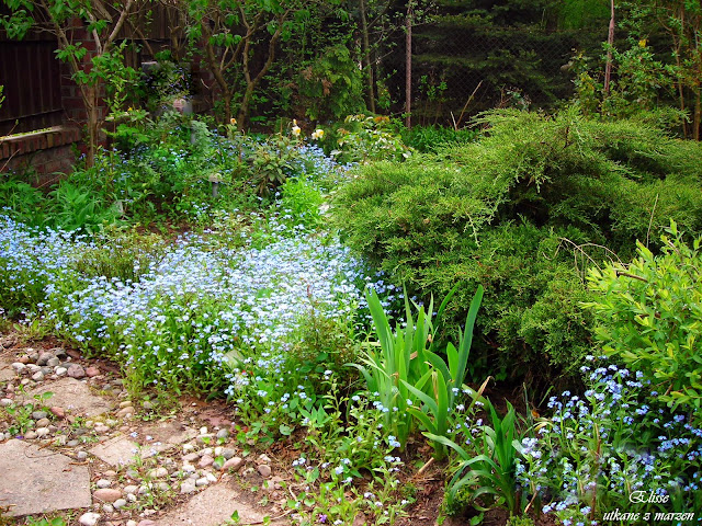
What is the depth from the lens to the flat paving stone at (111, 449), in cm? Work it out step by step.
Opposite edges: (89, 451), (139, 449)
Actual size across the line of sight: about 22.8 cm
Size in the image = sqrt((139 - 89)^2 + (451 - 449)^2) = 50 px
Focal length: about 680 px
Depth = focal length * actual size / size in the image = 680 * 22.8 / 50 = 310.1 cm
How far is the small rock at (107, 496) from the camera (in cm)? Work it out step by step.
Opposite edges: (92, 494), (122, 495)
Actual size across the line of sight: about 12.2 cm
Size in the image = sqrt((122 - 92)^2 + (495 - 494)^2) = 30 px
Depth = focal length * actual size / size in the image = 680 * 12.2 / 30 = 276.5 cm
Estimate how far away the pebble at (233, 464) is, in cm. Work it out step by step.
Opposite edges: (220, 469), (244, 459)
Actual size across the line of sight: about 11.3 cm
Size in the image = sqrt((244 - 220)^2 + (469 - 459)^2) = 26 px
Depth = focal length * actual size / size in the image = 680 * 11.3 / 26 = 295.5 cm
